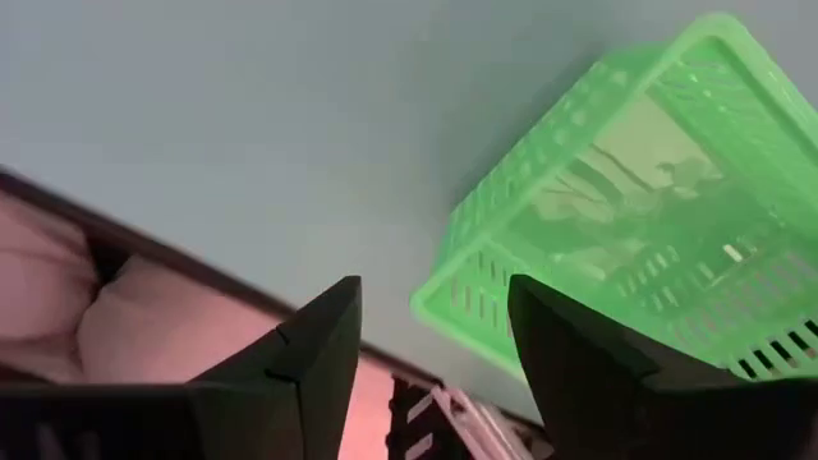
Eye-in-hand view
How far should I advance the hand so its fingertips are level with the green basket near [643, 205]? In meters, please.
about 0.065 m

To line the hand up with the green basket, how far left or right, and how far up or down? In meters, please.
right by 0.085 m, then up by 0.006 m

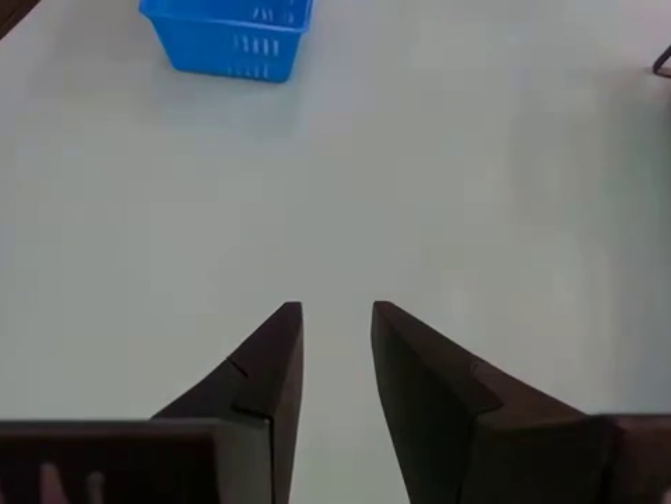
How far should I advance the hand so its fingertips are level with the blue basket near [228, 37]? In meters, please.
about 0.240 m

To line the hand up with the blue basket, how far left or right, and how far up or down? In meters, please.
left by 0.062 m, then up by 0.082 m

